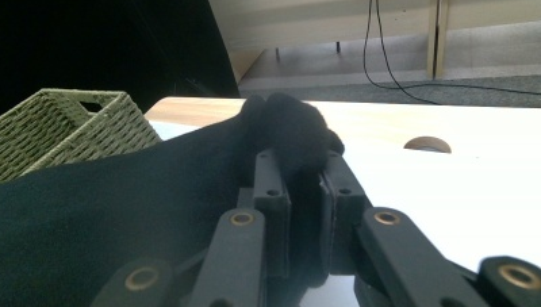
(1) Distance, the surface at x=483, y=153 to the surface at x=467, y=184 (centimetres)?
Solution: The distance is about 6.9 cm.
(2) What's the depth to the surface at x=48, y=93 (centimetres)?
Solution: It's 51.7 cm away.
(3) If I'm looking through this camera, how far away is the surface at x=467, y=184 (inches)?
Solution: 10.7 in.
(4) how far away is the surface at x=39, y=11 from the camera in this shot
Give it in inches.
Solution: Approximately 43.5 in.
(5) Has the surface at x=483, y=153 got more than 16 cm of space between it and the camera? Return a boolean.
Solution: true
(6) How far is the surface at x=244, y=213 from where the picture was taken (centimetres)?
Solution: About 7.4 cm from the camera.
